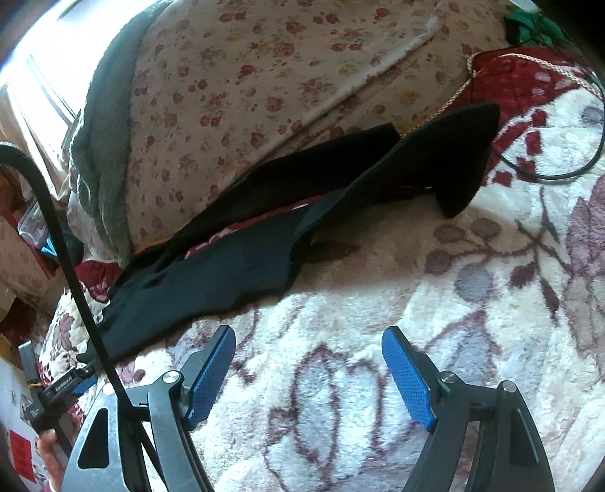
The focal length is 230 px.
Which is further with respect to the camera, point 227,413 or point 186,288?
point 186,288

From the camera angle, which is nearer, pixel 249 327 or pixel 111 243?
pixel 249 327

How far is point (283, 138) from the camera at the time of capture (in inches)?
11.65

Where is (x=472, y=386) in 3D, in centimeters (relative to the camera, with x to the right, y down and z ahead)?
(6.2, 4.4, 6.1)

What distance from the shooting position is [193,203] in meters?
0.390

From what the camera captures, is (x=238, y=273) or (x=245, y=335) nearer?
(x=245, y=335)

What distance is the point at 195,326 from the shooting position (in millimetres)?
190

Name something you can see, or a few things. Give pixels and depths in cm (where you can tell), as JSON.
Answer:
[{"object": "thick black cord", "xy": [65, 259]}, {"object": "black cable", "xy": [548, 177]}, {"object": "pants", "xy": [227, 265], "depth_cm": 21.8}, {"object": "blanket", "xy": [378, 303], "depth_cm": 14.1}]

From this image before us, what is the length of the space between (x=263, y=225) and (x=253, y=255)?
1.77 inches

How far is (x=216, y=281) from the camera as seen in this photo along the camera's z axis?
0.210 m

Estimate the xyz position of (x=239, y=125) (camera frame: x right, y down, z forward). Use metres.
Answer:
(-0.103, -0.226, 0.310)

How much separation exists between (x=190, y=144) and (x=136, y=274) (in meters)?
0.291

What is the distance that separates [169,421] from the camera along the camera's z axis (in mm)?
50

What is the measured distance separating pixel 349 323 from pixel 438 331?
0.055m

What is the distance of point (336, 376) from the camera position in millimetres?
122

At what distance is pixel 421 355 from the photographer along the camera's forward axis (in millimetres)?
82

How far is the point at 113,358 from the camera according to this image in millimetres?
231

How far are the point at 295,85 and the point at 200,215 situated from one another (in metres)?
0.265
